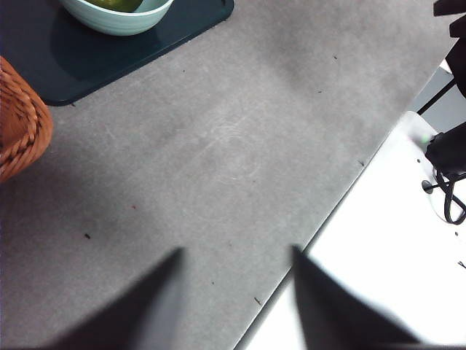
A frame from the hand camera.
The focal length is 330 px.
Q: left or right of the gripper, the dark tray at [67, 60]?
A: left
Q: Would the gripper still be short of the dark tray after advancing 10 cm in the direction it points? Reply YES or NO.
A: YES
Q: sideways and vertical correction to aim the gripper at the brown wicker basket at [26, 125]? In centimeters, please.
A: left: 14.6 cm, then up: 2.3 cm
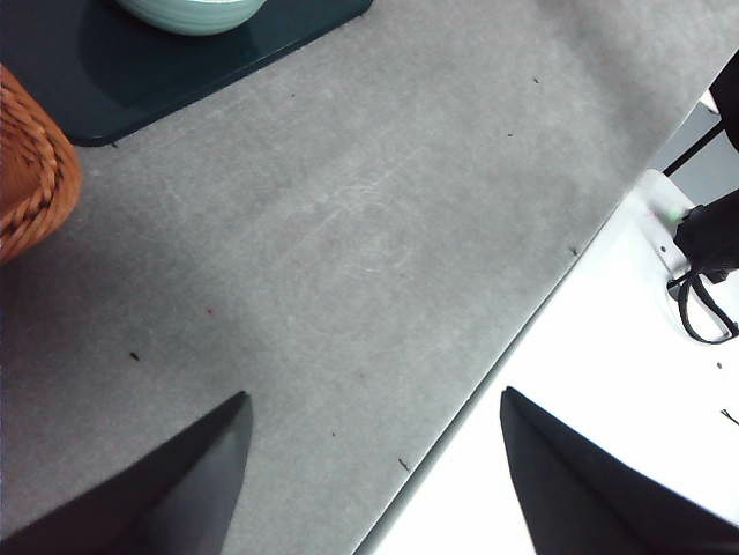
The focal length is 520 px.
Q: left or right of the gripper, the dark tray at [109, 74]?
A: left
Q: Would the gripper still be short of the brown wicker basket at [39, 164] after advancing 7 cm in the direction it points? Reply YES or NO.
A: YES
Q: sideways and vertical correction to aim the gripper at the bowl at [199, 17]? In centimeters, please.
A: left: 10.7 cm, then up: 10.6 cm
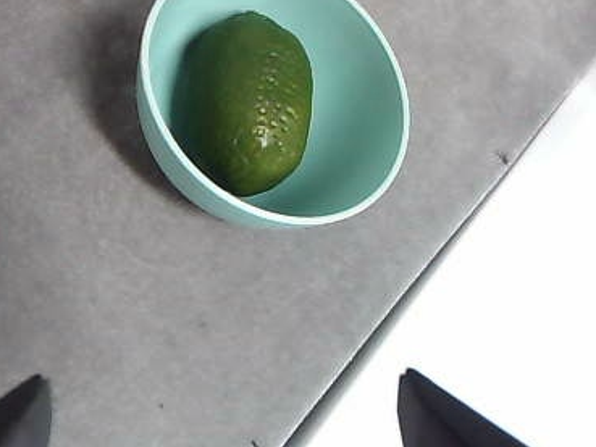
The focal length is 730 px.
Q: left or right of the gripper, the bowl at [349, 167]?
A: right
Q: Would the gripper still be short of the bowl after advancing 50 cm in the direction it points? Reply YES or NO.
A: NO
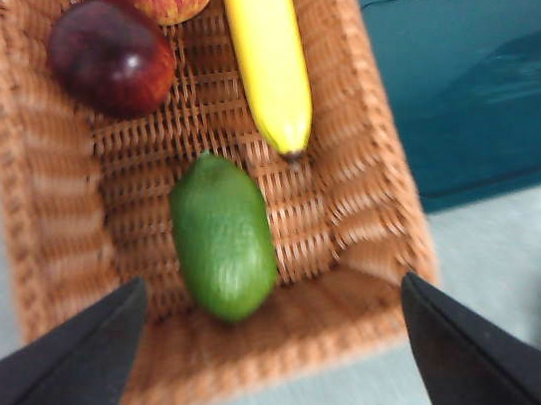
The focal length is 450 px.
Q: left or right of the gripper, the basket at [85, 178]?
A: left
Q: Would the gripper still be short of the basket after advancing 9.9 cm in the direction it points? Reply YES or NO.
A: YES
